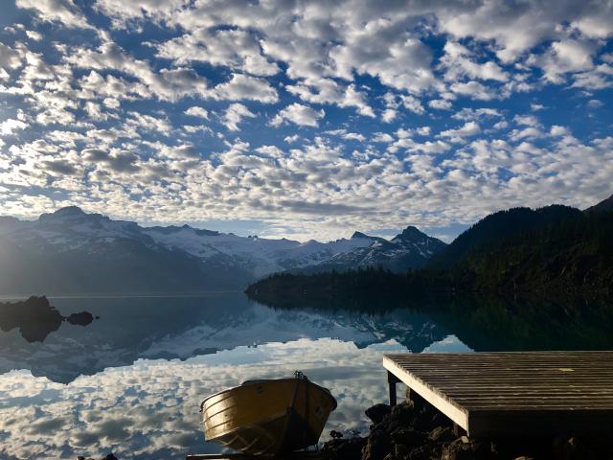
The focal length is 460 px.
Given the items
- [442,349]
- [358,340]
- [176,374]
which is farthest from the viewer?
[358,340]

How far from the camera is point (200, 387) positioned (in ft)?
105

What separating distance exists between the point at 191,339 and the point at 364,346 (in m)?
26.6

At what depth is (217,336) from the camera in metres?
69.1

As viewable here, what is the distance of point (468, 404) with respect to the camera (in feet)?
38.7

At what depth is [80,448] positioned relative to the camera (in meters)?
20.1

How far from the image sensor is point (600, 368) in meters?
16.5

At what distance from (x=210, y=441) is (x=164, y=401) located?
9.89m

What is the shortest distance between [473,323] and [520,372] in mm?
63442

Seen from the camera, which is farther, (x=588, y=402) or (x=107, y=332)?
(x=107, y=332)

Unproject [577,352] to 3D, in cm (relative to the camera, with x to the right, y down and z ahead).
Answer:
(1238, 559, 2098)

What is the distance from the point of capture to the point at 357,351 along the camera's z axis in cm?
4734

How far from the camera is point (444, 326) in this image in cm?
7256

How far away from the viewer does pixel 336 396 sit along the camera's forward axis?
1081 inches

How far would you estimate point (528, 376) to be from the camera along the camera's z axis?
1530cm

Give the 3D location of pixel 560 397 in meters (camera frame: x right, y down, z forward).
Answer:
(6.86, 4.51, 12.37)

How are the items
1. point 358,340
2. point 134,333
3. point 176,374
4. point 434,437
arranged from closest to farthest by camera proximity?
point 434,437 → point 176,374 → point 358,340 → point 134,333

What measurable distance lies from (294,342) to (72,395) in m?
31.4

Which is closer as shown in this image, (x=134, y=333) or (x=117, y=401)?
(x=117, y=401)

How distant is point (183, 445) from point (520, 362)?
14601mm

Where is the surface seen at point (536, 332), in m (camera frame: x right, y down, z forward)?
(29.08, 12.88, 57.88)

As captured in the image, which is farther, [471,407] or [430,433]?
[430,433]

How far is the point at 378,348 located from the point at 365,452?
1306 inches
